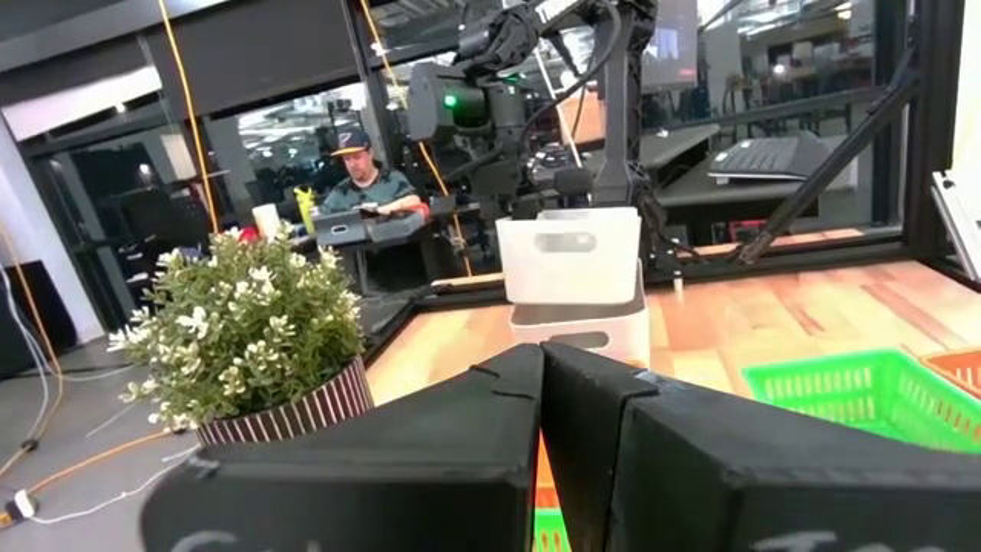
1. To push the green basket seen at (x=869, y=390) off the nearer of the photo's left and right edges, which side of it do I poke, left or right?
left
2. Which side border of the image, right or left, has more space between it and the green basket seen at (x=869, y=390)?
left
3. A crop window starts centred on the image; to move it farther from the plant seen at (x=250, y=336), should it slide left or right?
right
